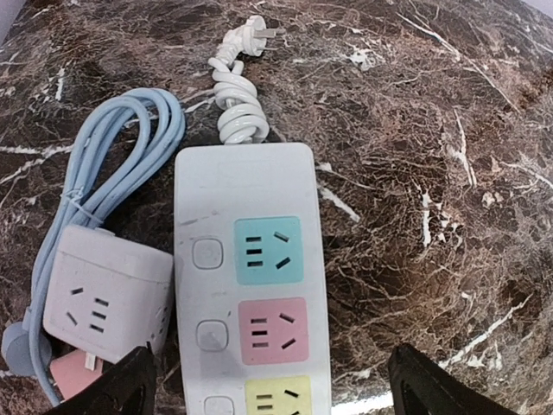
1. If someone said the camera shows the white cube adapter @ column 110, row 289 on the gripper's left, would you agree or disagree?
agree
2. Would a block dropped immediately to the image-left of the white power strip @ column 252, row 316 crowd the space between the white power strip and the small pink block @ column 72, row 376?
yes
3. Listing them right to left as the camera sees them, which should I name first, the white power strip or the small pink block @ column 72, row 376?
the white power strip
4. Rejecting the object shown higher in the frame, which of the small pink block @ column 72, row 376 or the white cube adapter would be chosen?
the small pink block
